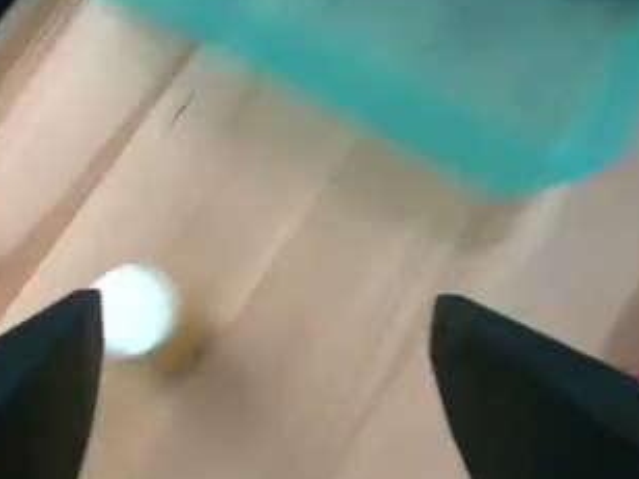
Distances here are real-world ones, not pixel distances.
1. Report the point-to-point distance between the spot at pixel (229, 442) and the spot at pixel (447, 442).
9.0 cm
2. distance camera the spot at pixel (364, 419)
29.1 cm
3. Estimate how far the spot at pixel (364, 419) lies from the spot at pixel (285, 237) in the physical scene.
8.5 cm
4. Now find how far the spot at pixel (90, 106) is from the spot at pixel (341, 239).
13.6 cm
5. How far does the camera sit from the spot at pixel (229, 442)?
28.4 cm
